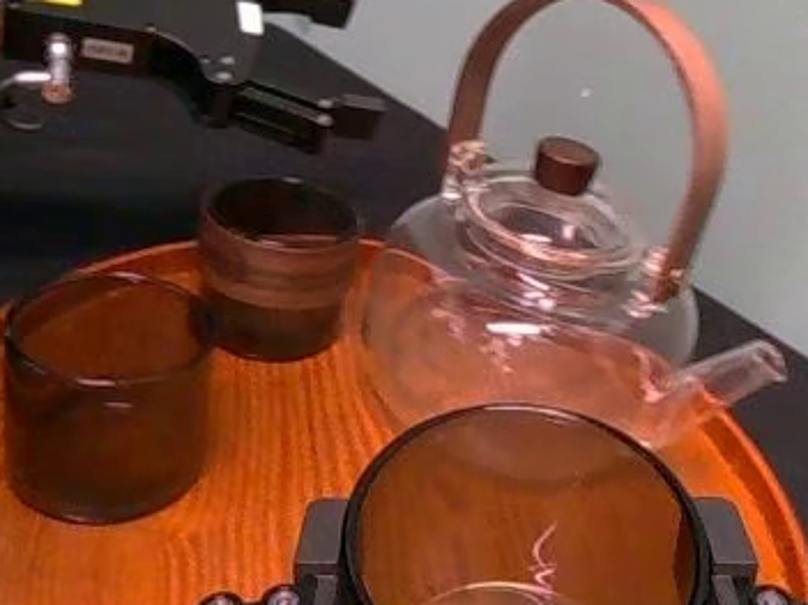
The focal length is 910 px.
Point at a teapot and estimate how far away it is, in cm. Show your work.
Location: (521, 290)
Endpoints: (372, 268), (716, 191)
Size in pixels = √((716 − 372)² + (268 − 191)²) = 353 px
Real size ≈ 14.5 cm
Distance = focal length × real size ÷ size in pixels = 910 × 14.5 ÷ 353 = 37.4 cm
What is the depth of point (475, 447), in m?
0.193
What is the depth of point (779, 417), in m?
0.457
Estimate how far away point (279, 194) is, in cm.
42.8
